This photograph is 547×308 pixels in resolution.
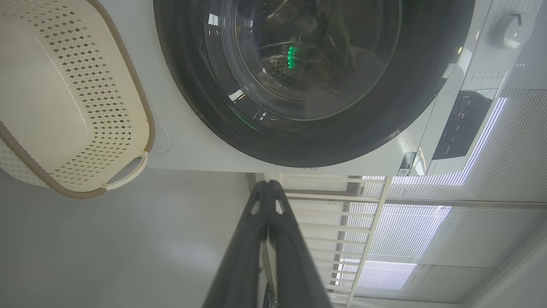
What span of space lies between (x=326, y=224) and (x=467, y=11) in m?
1.700

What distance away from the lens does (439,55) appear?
0.910ft

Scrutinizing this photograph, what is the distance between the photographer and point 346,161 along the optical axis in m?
0.443

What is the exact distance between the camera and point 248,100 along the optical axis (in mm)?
389

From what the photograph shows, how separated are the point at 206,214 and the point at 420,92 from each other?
88.1cm

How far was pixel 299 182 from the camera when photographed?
5.211 feet

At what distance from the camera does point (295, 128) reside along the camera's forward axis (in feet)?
1.282

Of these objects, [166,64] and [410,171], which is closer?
[166,64]

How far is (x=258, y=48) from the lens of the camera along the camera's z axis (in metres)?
0.377

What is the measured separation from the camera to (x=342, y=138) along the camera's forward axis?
38.0 centimetres

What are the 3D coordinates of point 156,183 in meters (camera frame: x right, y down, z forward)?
(-0.353, 0.101, 0.613)

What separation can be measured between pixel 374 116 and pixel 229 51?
281 mm

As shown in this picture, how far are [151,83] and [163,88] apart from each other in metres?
0.026

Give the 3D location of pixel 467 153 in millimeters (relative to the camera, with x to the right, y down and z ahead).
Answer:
(389, 7, 406)

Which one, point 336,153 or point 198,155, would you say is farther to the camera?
point 198,155

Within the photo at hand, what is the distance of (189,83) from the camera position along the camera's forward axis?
35.1 cm

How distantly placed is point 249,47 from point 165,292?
762 mm

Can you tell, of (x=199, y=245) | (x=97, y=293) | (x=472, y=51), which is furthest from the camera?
(x=199, y=245)

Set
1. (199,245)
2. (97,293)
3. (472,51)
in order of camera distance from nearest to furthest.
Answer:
1. (472,51)
2. (97,293)
3. (199,245)

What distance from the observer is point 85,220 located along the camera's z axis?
1.343 feet

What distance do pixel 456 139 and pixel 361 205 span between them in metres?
1.292

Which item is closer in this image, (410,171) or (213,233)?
(410,171)

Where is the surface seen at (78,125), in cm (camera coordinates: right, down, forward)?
(-39.6, -4.8, 40.1)
